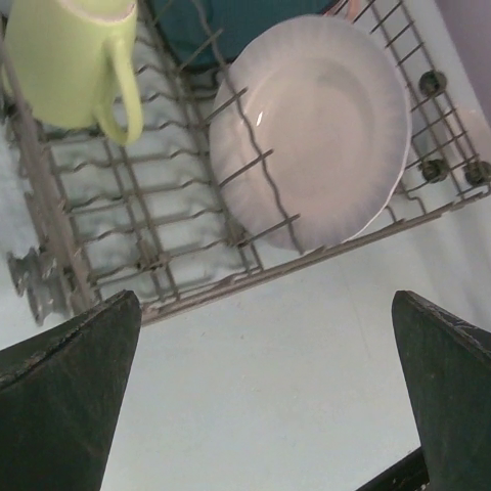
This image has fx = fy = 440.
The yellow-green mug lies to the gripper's left.
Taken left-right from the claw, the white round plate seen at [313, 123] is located 39 millimeters right.
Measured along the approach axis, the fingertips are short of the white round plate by 220 millimeters.
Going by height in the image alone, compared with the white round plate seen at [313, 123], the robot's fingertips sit lower.
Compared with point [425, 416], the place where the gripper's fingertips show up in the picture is higher.
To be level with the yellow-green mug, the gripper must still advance 192 millimeters.
